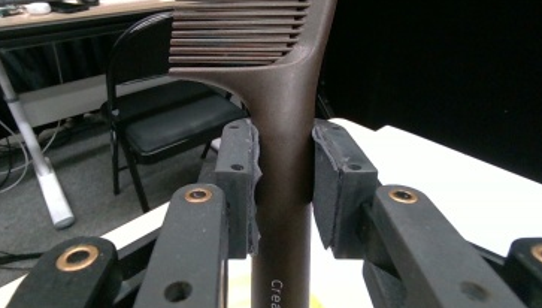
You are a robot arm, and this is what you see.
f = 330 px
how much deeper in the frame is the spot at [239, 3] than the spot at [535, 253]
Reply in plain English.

From the viewpoint, the spot at [239, 3] is farther than the spot at [535, 253] by approximately 34mm.

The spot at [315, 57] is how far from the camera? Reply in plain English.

The distance between the lens and the spot at [315, 57] is 97mm.

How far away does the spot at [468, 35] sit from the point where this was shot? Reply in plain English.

The range from the camera to the spot at [468, 35] is 983mm.

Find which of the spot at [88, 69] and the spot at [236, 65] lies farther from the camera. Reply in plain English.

Ranking the spot at [88, 69] and the spot at [236, 65] by depth, the farther comes out as the spot at [88, 69].

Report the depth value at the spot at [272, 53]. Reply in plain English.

From the viewpoint of this photo, the spot at [272, 53] is 98mm away.

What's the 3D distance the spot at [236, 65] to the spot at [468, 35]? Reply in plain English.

Measured in 3D, the distance from the spot at [236, 65] to the spot at [468, 35] is 1121mm.

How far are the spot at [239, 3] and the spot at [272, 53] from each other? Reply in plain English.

A string stretched from the spot at [239, 3] to the spot at [272, 53] would measure 18mm.

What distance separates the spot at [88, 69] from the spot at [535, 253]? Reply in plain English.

The estimated distance from the spot at [535, 253] to the spot at [88, 69] is 1865mm.

